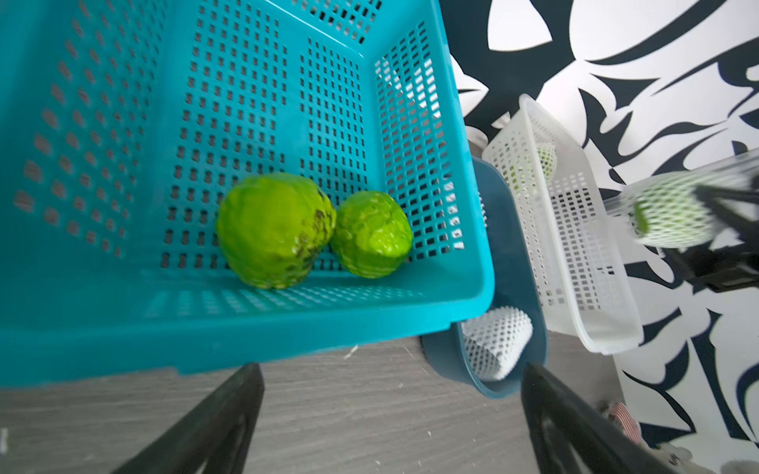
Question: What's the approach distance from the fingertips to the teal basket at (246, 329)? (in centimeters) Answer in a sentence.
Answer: The teal basket at (246, 329) lies ahead of the gripper tips, along the gripper axis, by 1.2 cm.

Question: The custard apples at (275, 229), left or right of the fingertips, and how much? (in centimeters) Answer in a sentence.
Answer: In the left-right direction, the custard apples at (275, 229) is displaced from the claw by 6.4 cm left.

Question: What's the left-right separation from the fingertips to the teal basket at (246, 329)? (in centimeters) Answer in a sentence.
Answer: The lateral shift required before the jaws line up with the teal basket at (246, 329) is 5.4 cm left.

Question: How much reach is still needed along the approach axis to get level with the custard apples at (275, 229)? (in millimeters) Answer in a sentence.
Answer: The custard apples at (275, 229) lies ahead of the gripper tips, along the gripper axis, by 75 mm.

